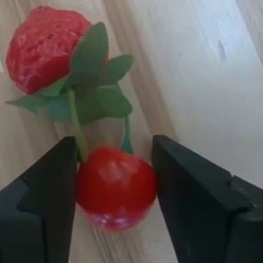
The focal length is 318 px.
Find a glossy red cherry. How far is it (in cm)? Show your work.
Pixel: (113, 186)
Edges: (97, 226), (130, 154)
Apparent size = sqrt((130 - 97)^2 + (226 - 154)^2) = 79 px
Actual size ≈ 2.4 cm
Distance from the camera = focal length * actual size / apparent size = 318 * 2.4 / 79 = 9.7 cm
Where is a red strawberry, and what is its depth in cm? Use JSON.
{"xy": [43, 48], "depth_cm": 9.1}
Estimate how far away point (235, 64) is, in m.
0.109
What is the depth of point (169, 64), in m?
0.113
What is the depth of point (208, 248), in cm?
6.8
